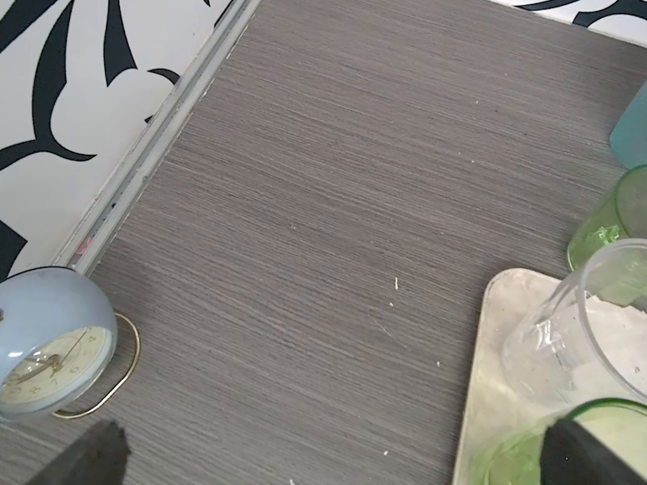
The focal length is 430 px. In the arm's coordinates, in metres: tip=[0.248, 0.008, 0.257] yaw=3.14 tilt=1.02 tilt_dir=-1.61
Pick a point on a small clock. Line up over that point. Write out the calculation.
Small clock: pixel (36, 333)
Where the gripper would land: (307, 472)
Gap right in the image ≈ -0.160 m
Gap up in the image ≈ 0.065 m
Image right, in the arm's axes = (cos(yaw), sin(yaw)) = (cos(3.14), sin(3.14)) = (-1.000, 0.002)
Image up, in the arm's axes = (-sin(yaw), cos(yaw)) = (-0.002, -1.000)
Move = gap right · image right + gap up · image up = -0.160 · (-1.000, 0.002) + 0.065 · (-0.002, -1.000) = (0.160, -0.065) m
Goal = tip + move = (0.248, 0.008) + (0.160, -0.065) = (0.408, -0.057) m
Length of the move = √(0.160² + (-0.065)²) = 0.173 m
Already lined up (within 0.02 m)? 0.173 ≥ 0.02, so no
